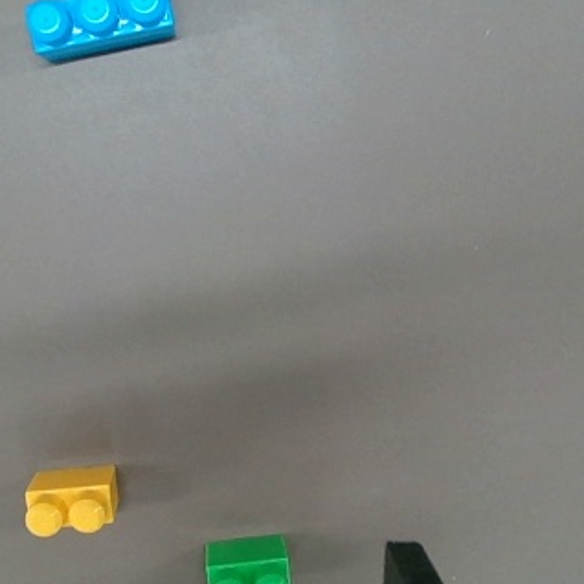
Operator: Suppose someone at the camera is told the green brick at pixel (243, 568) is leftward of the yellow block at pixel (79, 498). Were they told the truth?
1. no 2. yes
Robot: 1.
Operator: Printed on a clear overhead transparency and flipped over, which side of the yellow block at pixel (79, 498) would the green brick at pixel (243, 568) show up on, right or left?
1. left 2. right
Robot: 1.
